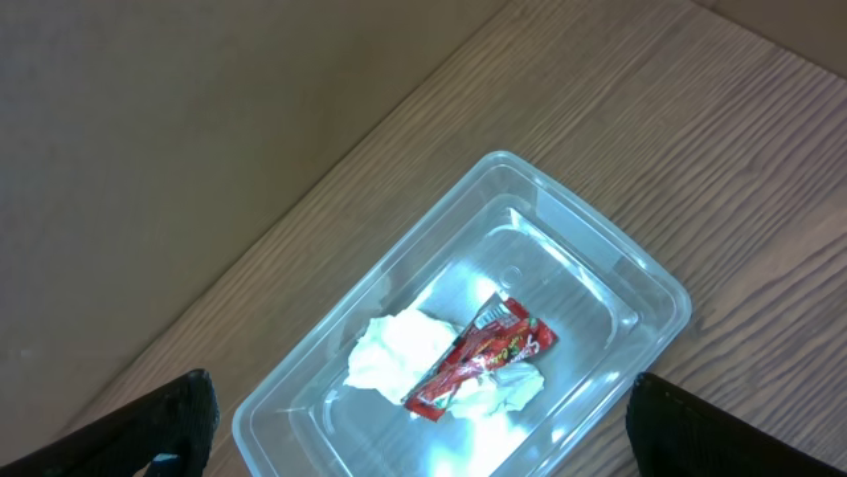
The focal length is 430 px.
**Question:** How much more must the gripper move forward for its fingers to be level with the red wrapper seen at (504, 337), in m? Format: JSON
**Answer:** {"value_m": 0.223}

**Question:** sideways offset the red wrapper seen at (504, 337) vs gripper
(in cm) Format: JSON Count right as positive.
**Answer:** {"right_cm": 7.0}

